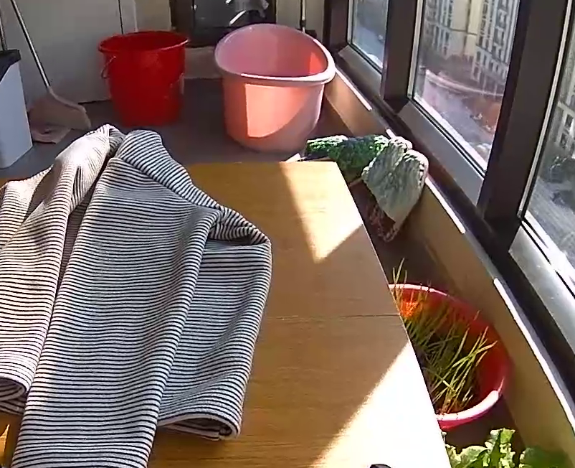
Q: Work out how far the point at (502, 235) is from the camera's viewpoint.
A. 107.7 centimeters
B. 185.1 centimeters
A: A
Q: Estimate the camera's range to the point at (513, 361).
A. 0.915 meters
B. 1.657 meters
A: A
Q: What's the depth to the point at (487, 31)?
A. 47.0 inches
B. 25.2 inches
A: A
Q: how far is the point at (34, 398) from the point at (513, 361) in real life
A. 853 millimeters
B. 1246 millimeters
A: A
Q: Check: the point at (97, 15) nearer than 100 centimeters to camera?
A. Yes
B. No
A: B
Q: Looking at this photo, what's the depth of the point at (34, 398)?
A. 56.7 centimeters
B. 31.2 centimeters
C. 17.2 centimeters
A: B
